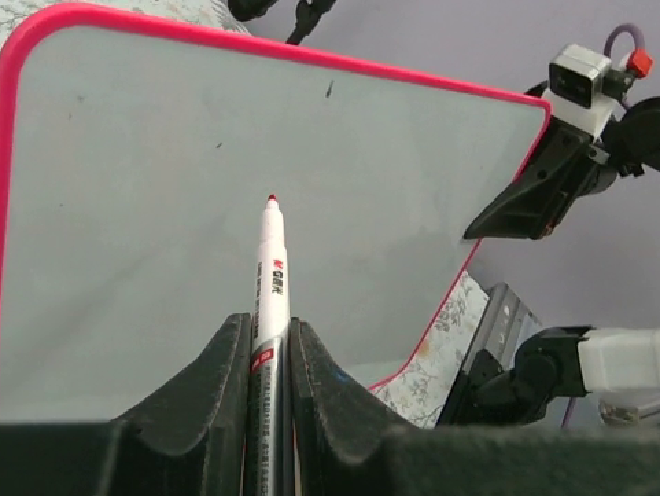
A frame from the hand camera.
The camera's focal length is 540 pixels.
Between the surface at (317, 191) and the surface at (453, 390), the one more in the foreground is the surface at (317, 191).
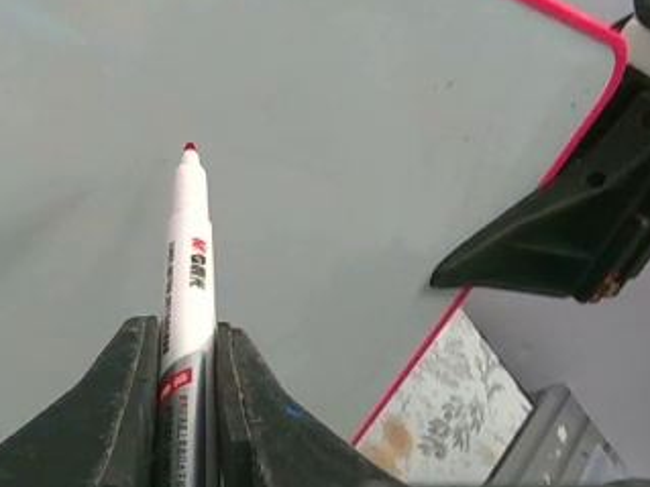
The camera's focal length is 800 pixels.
Between the surface at (369, 76) and the surface at (149, 117), the one more in the foreground is the surface at (149, 117).
